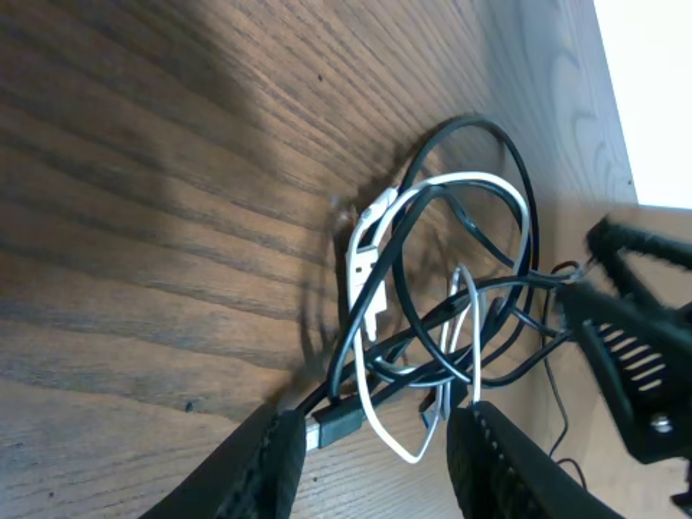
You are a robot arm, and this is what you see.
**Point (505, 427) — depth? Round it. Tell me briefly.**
Approximately 8 centimetres.

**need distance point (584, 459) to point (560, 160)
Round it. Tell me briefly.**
Somewhere around 78 centimetres.

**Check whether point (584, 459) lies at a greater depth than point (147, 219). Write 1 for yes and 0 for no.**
1

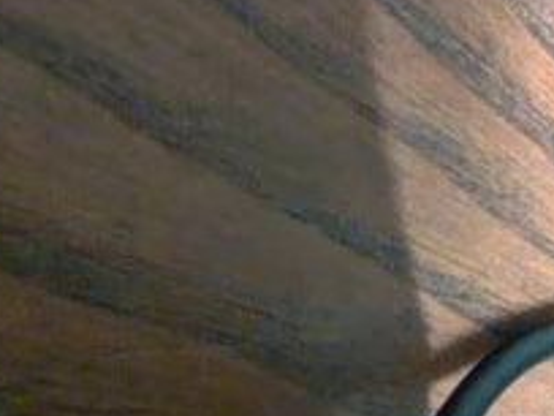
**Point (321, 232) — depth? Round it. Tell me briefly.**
Approximately 8 centimetres.

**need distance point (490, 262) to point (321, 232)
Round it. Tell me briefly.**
Somewhere around 3 centimetres.

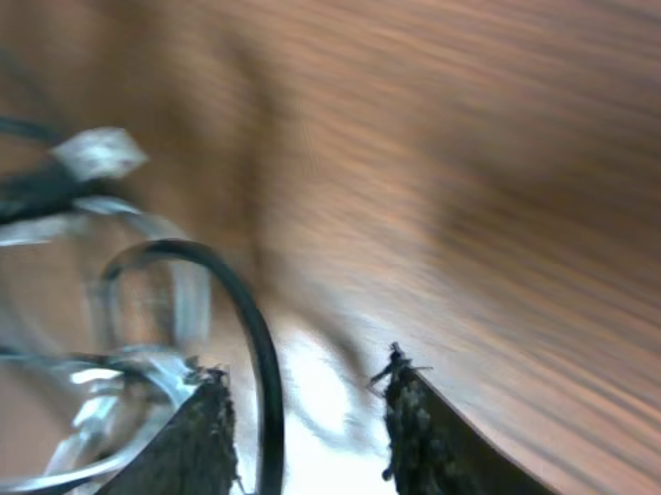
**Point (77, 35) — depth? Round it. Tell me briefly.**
Approximately 23 centimetres.

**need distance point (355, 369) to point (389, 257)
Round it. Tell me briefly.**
Somewhere around 4 centimetres.

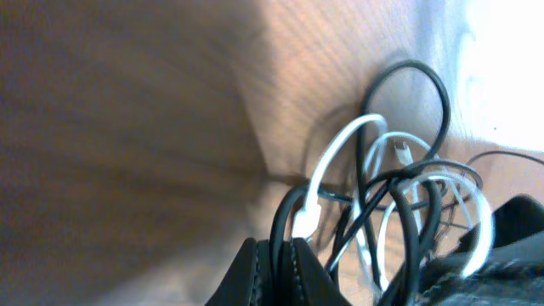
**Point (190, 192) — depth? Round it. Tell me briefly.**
Approximately 9 centimetres.

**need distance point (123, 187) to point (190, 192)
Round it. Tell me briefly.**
Somewhere around 2 centimetres.

